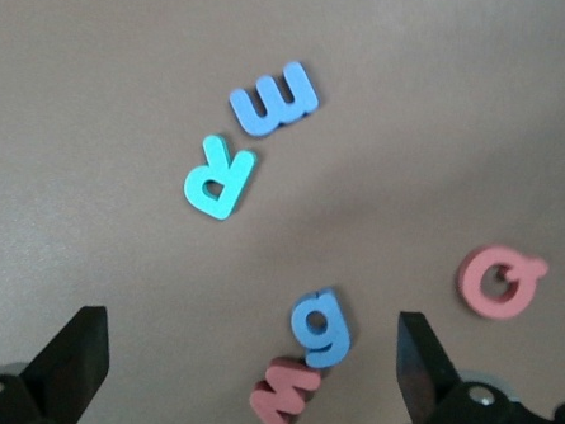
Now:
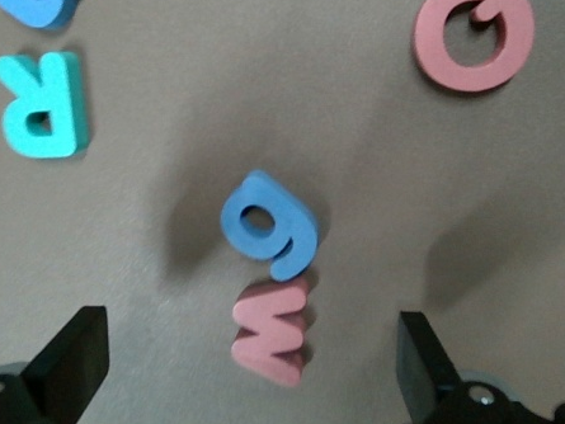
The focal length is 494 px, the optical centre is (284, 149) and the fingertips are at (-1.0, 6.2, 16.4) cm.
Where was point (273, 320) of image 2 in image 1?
[291, 389]
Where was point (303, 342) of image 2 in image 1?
[301, 411]
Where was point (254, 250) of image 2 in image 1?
[304, 339]
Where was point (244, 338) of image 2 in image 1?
[264, 391]
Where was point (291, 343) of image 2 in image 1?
[293, 408]
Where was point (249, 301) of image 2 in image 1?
[281, 369]
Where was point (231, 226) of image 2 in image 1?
[300, 318]
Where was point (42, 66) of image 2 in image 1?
[237, 156]
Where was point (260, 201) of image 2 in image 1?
[325, 311]
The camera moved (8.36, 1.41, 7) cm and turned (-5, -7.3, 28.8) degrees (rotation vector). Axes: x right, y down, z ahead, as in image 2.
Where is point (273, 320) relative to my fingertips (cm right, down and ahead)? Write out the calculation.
In image 1: (291, 389)
Lens distortion: small
Without the rotation = (291, 389) rotated by (5, 7.3, -28.8) degrees = (454, 297)
Disparity in x = 454 − 273 = 181 px
Pixels from centre = 454 − 284 = 170 px
Depth = (focal length × move right − pixels from centre × move ahead) ÷ disparity = (494 × 8.36 − 170 × 7) ÷ 181 = (4129.84 − 1190) ÷ 181 = 2939.84 ÷ 181 = 16.2 cm
Right of the camera = (x − centre x) × depth ÷ focal length = (273 − 284) × 16.2 ÷ 494 = -0.4 cm
Down from the camera = (y − centre y) × depth ÷ focal length = (320 − 149) × 16.2 ÷ 494 = 5.6 cm
Offset = (right, down, depth) − fingertips = (-0.4, 5.6, 16.2) − (-1.0, 6.2, 16.4) = (0.6, -0.6, -0.2) cm
Is that point where the fingertips would close? yes
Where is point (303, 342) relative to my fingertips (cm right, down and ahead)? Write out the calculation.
In image 1: (301, 411)
Lens distortion: small
Without the rotation = (301, 411) rotated by (5, 7.3, -28.8) degrees = (473, 311)
Disparity in x = 473 − 303 = 170 px
Pixels from centre = 473 − 284 = 189 px
Depth = (focal length × move right − pixels from centre × move ahead) ÷ disparity = (494 × 8.36 − 189 × 7) ÷ 170 = (4129.84 − 1323) ÷ 170 = 2806.84 ÷ 170 = 16.5 cm
Right of the camera = (x − centre x) × depth ÷ focal length = (303 − 284) × 16.5 ÷ 494 = 0.6 cm
Down from the camera = (y − centre y) × depth ÷ focal length = (342 − 149) × 16.5 ÷ 494 = 6.4 cm
Offset = (right, down, depth) − fingertips = (0.6, 6.4, 16.5) − (-1.0, 6.2, 16.4) = (1.6, 0.2, 0.1) cm
Is that point where the fingertips would close? yes
